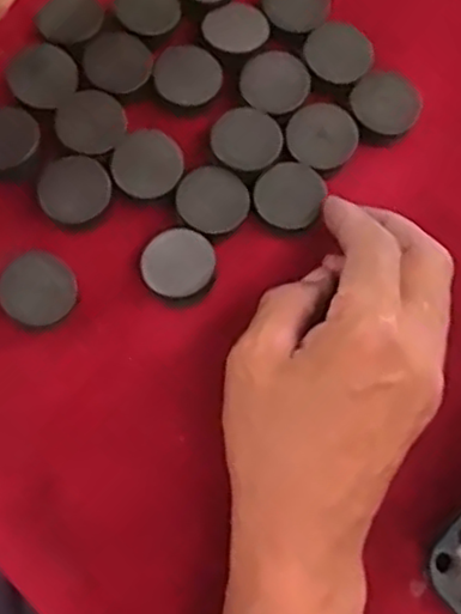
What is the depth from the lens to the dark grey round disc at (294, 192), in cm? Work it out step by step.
Opposite edges: (252, 193), (327, 193)
True span parallel to the image plane ~ 3.5 cm
Span in pixels = 327 - 252 = 75 px
Focal length ~ 780 px
Distance = focal length * true span / span in pixels = 780 * 3.5 / 75 = 36.4 cm
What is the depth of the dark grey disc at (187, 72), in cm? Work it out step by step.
Opposite edges: (152, 76), (223, 76)
True span parallel to the image plane ~ 3.5 cm
Span in pixels = 223 - 152 = 71 px
Distance = focal length * true span / span in pixels = 780 * 3.5 / 71 = 38.5 cm
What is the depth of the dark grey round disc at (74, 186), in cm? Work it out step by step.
Opposite edges: (36, 191), (112, 191)
True span parallel to the image plane ~ 3.5 cm
Span in pixels = 112 - 36 = 76 px
Distance = focal length * true span / span in pixels = 780 * 3.5 / 76 = 35.9 cm
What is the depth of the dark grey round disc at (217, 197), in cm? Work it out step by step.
Opposite edges: (174, 201), (251, 201)
True span parallel to the image plane ~ 3.5 cm
Span in pixels = 251 - 174 = 77 px
Distance = focal length * true span / span in pixels = 780 * 3.5 / 77 = 35.5 cm
